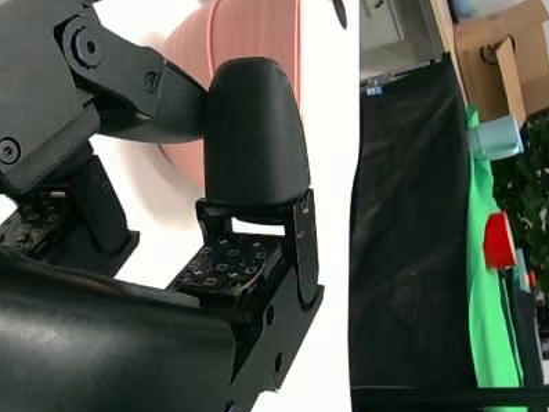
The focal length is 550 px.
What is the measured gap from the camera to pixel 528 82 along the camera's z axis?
202.1cm

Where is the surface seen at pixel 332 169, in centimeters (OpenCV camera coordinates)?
(6.1, -3.9, 58.2)

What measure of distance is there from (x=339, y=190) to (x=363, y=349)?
34.2cm

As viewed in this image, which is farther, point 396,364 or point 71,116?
point 396,364

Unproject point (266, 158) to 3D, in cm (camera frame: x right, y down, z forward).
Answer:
(-0.2, -1.0, 11.8)

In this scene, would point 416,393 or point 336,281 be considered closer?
point 336,281

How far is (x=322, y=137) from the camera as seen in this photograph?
22.34 inches

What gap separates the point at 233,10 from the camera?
0.910ft

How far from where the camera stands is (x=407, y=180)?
3.166 ft

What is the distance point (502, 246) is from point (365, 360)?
0.28 metres

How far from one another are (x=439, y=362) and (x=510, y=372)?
0.12 m

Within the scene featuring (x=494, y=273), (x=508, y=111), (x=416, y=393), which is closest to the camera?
(x=416, y=393)

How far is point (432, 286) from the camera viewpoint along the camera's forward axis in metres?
0.84

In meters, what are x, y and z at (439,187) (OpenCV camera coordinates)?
(0.277, -0.032, 0.937)

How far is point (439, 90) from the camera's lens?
1.07 metres

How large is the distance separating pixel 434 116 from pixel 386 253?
0.30 metres

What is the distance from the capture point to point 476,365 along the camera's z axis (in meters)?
0.76

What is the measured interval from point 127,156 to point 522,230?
3.45m

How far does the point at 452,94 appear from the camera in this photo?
105.9cm

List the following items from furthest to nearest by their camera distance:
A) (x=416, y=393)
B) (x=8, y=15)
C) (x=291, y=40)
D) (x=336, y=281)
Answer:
(x=416, y=393) → (x=336, y=281) → (x=291, y=40) → (x=8, y=15)

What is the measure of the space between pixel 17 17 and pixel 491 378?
790mm

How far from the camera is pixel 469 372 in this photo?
75.9cm

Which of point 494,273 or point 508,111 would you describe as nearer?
point 494,273
